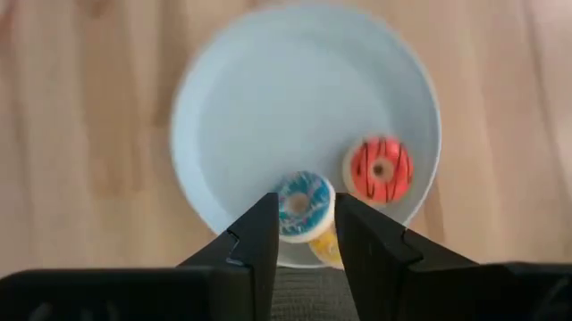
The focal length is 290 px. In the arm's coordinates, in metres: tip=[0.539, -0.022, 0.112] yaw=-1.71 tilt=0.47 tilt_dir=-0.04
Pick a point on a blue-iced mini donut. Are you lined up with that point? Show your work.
Blue-iced mini donut: pixel (304, 204)
Going straight down, the gripper lands at: (307, 201)
Error right in the picture ≈ -0.003 m
Error up in the picture ≈ -0.002 m
Picture right, in the arm's axes = (cos(yaw), sin(yaw)) = (cos(-1.71), sin(-1.71)) = (-0.139, -0.990)
Picture up, in the arm's axes = (-sin(yaw), cos(yaw)) = (0.990, -0.139)
Move = error right * picture right + error up * picture up = -0.003 * (-0.139, -0.990) + (-0.002) * (0.990, -0.139) = (-0.002, 0.003) m
Goal = tip + move = (0.539, -0.022) + (-0.002, 0.003) = (0.537, -0.019) m
Distance to move = sqrt((-0.002)^2 + 0.003^2) = 0.004 m
Lined up (within 0.02 m)? 0.004 < 0.02, so yes
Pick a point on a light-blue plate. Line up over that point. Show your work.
Light-blue plate: pixel (267, 106)
Going straight down, the gripper lands at: (307, 201)
Error right in the picture ≈ -0.030 m
Error up in the picture ≈ 0.070 m
Picture right, in the arm's axes = (cos(yaw), sin(yaw)) = (cos(-1.71), sin(-1.71)) = (-0.139, -0.990)
Picture up, in the arm's axes = (-sin(yaw), cos(yaw)) = (0.990, -0.139)
Move = error right * picture right + error up * picture up = -0.030 * (-0.139, -0.990) + 0.070 * (0.990, -0.139) = (0.073, 0.020) m
Goal = tip + move = (0.539, -0.022) + (0.073, 0.020) = (0.612, -0.002) m
Distance to move = sqrt(0.073^2 + 0.020^2) = 0.076 m
Lined up before the move (within 0.02 m)? 0.076 >= 0.02, so no
